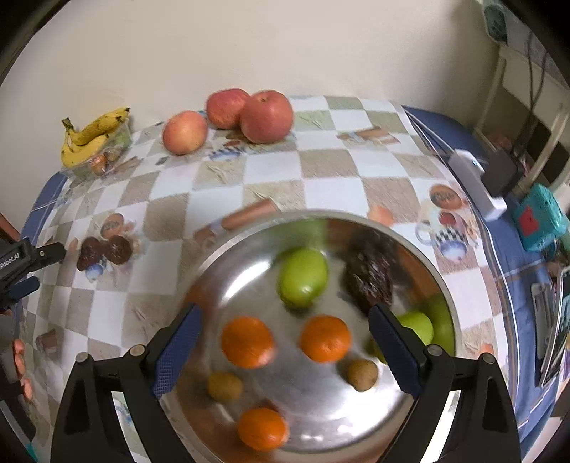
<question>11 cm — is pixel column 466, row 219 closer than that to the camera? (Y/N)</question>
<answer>N</answer>
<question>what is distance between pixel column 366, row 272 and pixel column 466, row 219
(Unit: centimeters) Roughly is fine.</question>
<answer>17 cm</answer>
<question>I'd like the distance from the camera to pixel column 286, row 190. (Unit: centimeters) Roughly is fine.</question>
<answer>23 cm</answer>
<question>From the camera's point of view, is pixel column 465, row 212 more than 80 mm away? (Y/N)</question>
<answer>Y</answer>
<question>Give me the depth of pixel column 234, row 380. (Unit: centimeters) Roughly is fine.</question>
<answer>14 cm</answer>
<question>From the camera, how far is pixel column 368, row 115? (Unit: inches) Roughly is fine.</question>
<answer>12 in</answer>
